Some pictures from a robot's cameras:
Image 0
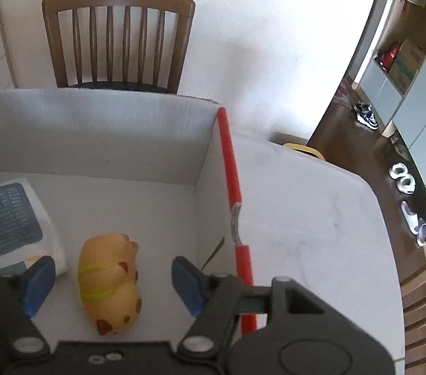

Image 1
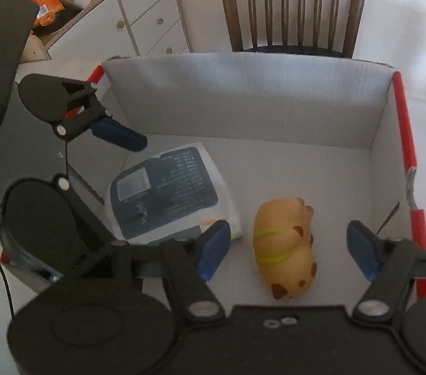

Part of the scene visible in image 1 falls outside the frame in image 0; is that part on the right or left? left
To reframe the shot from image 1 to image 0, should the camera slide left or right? right
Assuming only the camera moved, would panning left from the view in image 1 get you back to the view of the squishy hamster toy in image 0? no
